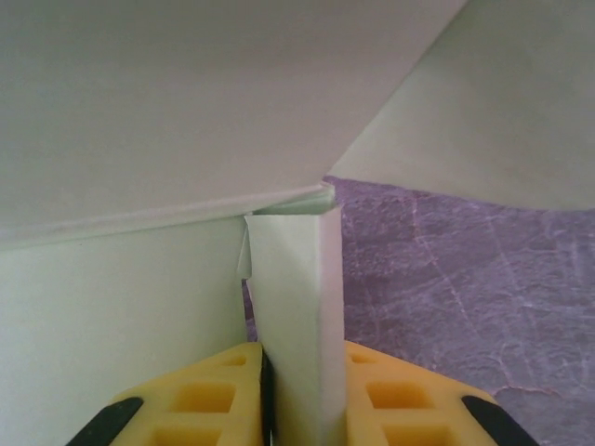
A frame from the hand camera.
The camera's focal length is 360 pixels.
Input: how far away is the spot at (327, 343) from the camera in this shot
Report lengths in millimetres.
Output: 60 millimetres
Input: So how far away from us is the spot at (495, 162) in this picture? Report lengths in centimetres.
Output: 10.1 centimetres
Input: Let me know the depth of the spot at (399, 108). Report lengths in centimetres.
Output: 10.5 centimetres
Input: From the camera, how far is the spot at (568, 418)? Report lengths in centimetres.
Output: 9.6 centimetres
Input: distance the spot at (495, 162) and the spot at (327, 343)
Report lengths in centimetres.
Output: 7.4 centimetres
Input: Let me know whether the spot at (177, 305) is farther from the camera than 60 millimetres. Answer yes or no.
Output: yes
